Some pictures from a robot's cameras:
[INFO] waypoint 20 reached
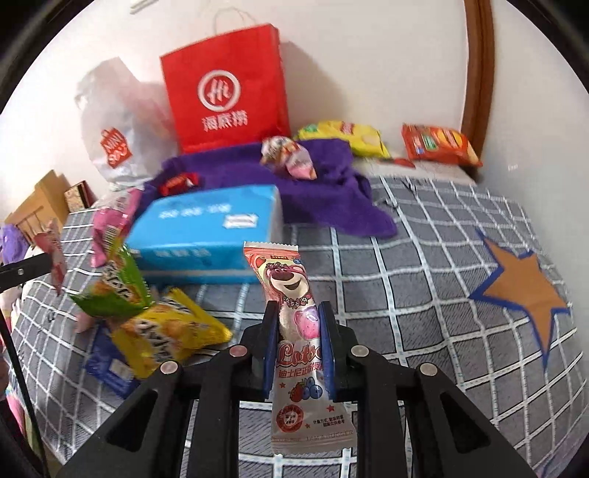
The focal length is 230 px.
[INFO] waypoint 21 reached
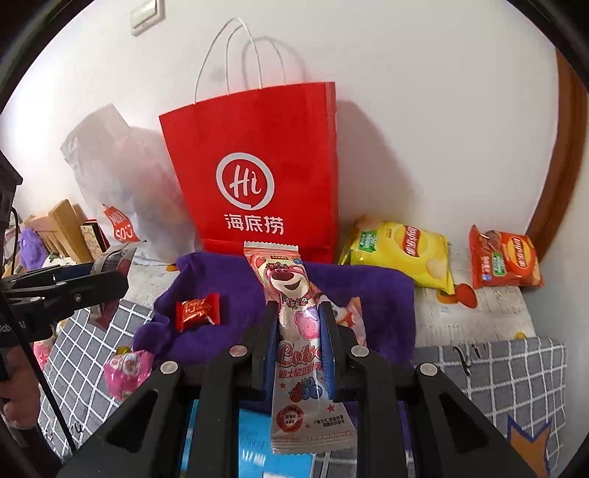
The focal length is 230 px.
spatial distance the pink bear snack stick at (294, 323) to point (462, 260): 39.9 cm
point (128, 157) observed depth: 26.3 cm
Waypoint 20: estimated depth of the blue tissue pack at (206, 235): 17.2 cm
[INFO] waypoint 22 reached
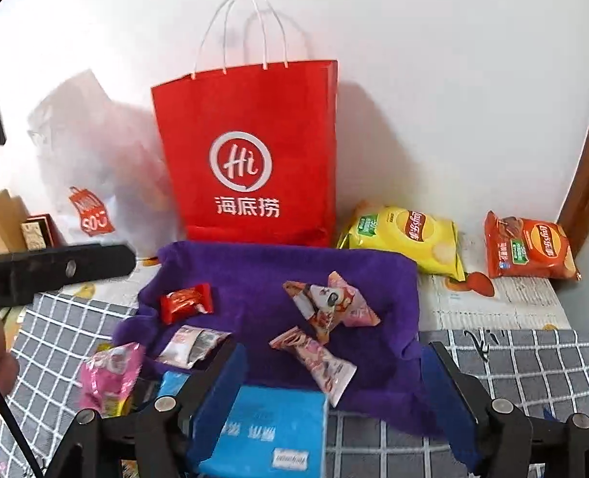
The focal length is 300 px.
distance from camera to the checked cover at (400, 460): 20.3 cm
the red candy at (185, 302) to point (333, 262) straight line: 20.2 cm
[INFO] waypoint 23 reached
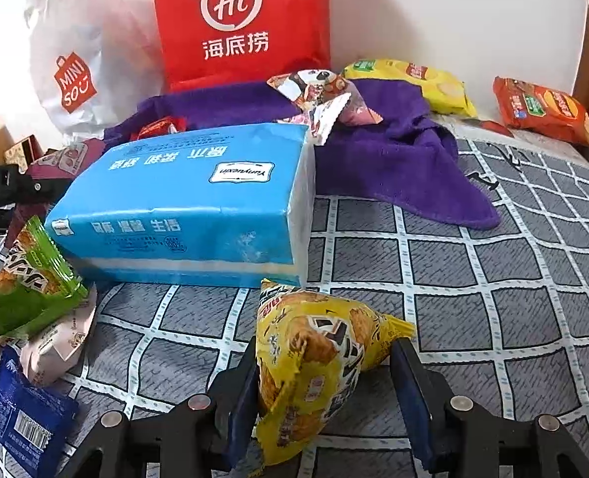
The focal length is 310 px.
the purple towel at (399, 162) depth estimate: 18.1 cm
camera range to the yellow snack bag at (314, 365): 7.2 cm
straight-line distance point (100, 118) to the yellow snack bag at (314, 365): 50.8 cm
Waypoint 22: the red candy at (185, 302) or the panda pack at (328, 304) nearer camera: the panda pack
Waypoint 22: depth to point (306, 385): 27.5 cm
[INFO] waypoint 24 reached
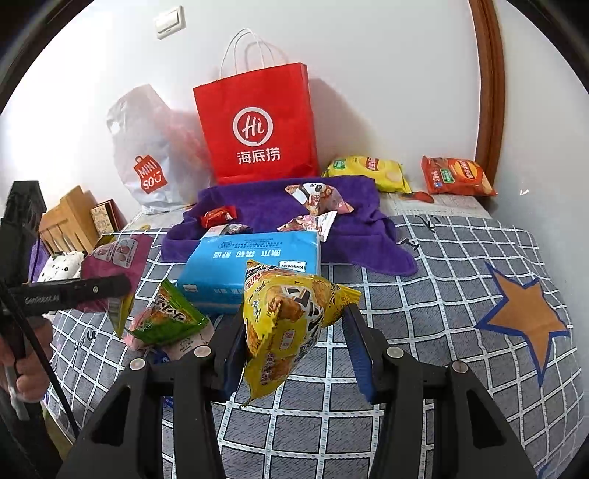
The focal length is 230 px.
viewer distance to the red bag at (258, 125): 39.3 cm
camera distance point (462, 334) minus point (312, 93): -24.8 cm
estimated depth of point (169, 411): 15.4 cm
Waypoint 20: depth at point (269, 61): 28.3 cm
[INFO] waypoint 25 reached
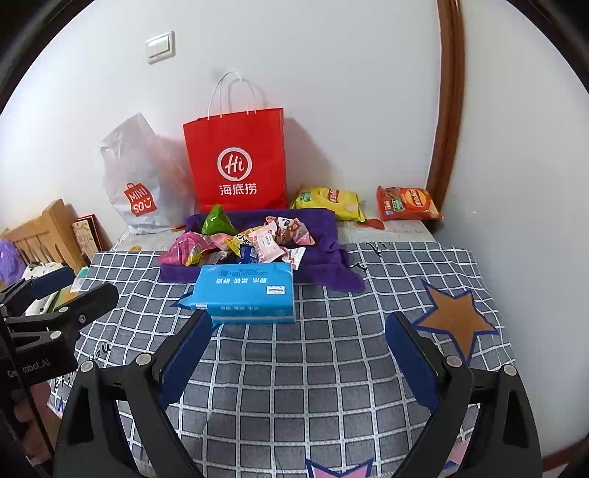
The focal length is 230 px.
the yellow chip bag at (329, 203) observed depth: 57.0 cm
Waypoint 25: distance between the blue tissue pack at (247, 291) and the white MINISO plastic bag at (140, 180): 40.4 cm
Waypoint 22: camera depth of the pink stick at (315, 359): 26.6 cm
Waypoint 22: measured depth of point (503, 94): 33.3 cm
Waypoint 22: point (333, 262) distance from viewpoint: 39.9 cm
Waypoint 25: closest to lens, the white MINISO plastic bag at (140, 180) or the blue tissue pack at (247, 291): the blue tissue pack
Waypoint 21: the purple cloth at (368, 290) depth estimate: 30.0 cm
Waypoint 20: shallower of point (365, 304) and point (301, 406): point (301, 406)
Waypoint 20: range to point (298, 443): 7.0 cm
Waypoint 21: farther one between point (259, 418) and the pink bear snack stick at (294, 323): point (259, 418)
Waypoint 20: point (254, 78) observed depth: 30.9 cm
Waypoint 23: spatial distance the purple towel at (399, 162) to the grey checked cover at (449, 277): 7.8 cm
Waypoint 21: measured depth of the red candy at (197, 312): 27.9 cm
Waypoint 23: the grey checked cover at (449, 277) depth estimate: 14.8 cm
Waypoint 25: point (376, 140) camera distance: 56.1 cm
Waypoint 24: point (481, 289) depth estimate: 21.9 cm
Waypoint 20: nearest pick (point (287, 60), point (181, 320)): point (181, 320)
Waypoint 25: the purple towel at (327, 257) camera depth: 41.9 cm
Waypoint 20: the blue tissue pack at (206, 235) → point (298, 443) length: 15.7 cm
